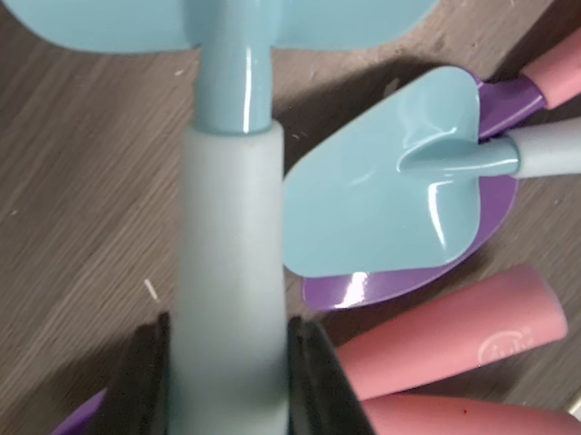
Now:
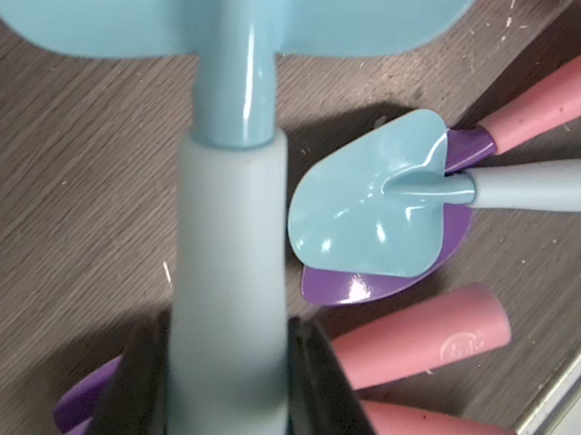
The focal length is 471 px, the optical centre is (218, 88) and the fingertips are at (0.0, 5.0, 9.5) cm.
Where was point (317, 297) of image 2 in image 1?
[321, 305]
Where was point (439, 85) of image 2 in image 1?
[468, 28]
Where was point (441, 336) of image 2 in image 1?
[479, 335]
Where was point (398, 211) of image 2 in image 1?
[419, 190]
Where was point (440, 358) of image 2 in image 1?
[478, 360]
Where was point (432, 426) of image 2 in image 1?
[474, 419]
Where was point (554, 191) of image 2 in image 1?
out of view
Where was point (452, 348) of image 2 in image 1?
[492, 349]
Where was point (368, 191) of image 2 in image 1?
[381, 171]
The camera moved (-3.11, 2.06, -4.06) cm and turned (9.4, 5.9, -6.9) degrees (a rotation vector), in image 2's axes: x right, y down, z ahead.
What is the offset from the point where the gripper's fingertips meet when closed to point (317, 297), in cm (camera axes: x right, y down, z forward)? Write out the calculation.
Same point in image 1: (321, 305)
Lens distortion: small
Without the rotation = (321, 305) rotated by (-9.4, -5.9, 6.9) degrees = (245, 412)
Parallax in y = 412 − 297 = 115 px
Pixels from centre = 412 − 88 = 324 px
Depth = (focal length × move down − pixels from centre × move ahead) ÷ parallax = (471 × 2.06 − 324 × (-4.06)) ÷ 115 = (970.26 − (-1315.44)) ÷ 115 = 2285.7 ÷ 115 = 19.9 cm
Right of the camera ≈ 4.2 cm
Down from the camera ≈ 8.3 cm
Offset = (right, down, depth) − fingertips = (4.2, 8.3, 19.9) − (0.0, 5.0, 9.5) = (4.2, 3.3, 10.4) cm
Would the fingertips close on that exact spot? no
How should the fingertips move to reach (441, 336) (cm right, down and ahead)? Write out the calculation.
Same point in image 1: (479, 335)
Lens distortion: small
Without the rotation = (479, 335) rotated by (-9.4, -5.9, 6.9) degrees = (406, 458)
Parallax in y = 458 − 336 = 122 px
Pixels from centre = 458 − 88 = 370 px
Depth = (focal length × move down − pixels from centre × move ahead) ÷ parallax = (471 × 2.06 − 370 × (-4.06)) ÷ 122 = (970.26 − (-1502.2)) ÷ 122 = 2472.46 ÷ 122 = 20.3 cm
Right of the camera ≈ 9.6 cm
Down from the camera ≈ 10.0 cm
Offset = (right, down, depth) − fingertips = (9.6, 10.0, 20.3) − (0.0, 5.0, 9.5) = (9.6, 5.0, 10.8) cm
Would the fingertips close on that exact spot? no
